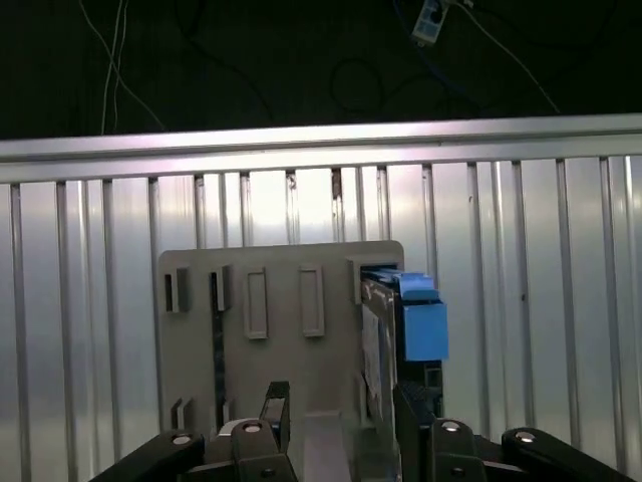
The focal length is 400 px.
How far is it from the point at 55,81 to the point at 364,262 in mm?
1295

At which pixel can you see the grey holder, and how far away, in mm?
(282,301), 335 mm

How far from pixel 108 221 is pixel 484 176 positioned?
331mm

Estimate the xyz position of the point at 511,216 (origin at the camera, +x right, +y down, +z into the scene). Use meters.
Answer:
(0.170, -0.026, 0.349)

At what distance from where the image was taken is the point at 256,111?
1171 millimetres

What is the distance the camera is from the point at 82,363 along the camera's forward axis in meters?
0.341

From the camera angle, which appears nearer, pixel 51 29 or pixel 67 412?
pixel 67 412

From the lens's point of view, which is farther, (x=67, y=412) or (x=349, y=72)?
(x=349, y=72)

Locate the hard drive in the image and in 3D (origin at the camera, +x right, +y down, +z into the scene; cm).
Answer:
[380, 352], at (3.5, 6.1, 22.7)

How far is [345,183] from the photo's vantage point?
1.138 ft

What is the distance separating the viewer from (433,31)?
1168mm

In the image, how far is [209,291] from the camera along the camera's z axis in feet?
1.015

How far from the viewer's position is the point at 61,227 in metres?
0.343

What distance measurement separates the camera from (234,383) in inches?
13.17

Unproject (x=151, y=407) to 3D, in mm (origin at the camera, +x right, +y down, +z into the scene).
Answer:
(-144, 140, 341)

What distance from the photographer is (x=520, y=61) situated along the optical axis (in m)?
1.184

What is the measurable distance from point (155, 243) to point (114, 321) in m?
0.076

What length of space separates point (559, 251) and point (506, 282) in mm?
55
